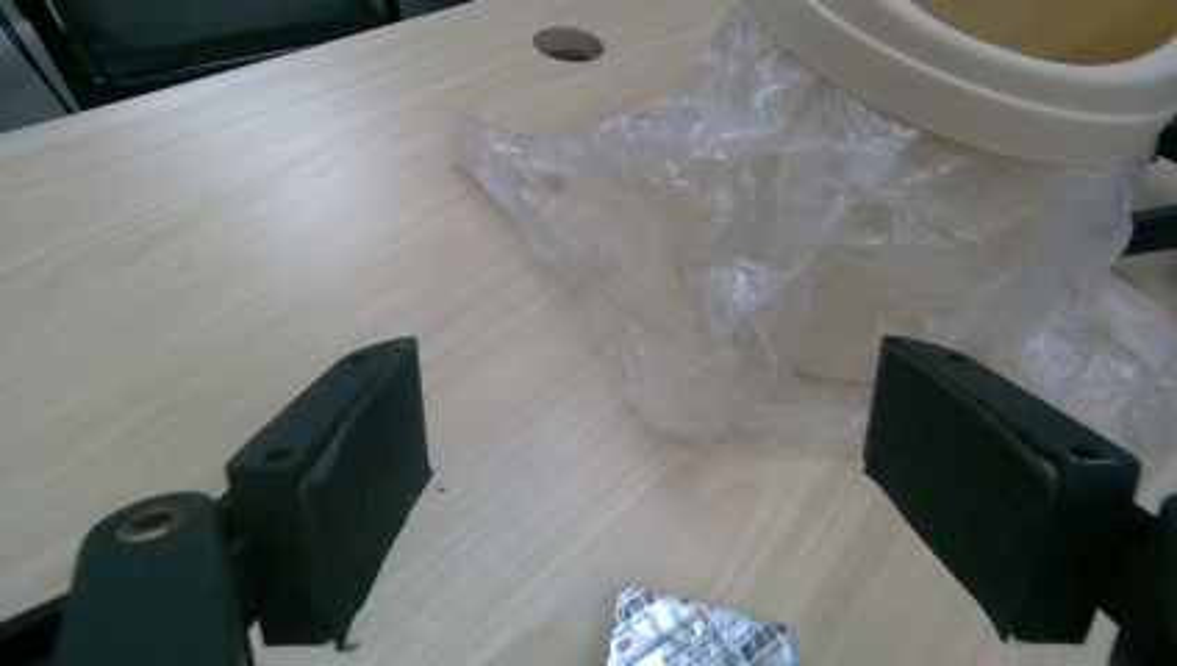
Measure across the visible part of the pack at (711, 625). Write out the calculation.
Actual size ≈ 5.2 cm
Edge pixels: (614, 625), (784, 625)
Size in the image = 784 − 614 = 170 px
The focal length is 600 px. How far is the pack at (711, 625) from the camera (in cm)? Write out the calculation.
Distance from the camera = focal length × actual size ÷ size in the image = 600 × 5.2 ÷ 170 = 18.4 cm
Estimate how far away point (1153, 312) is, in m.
0.28
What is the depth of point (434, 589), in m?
0.19
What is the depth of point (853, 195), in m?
0.17
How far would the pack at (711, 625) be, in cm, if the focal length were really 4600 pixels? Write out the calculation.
Distance from the camera = focal length × actual size ÷ size in the image = 4600 × 5.2 ÷ 170 = 140.7 cm
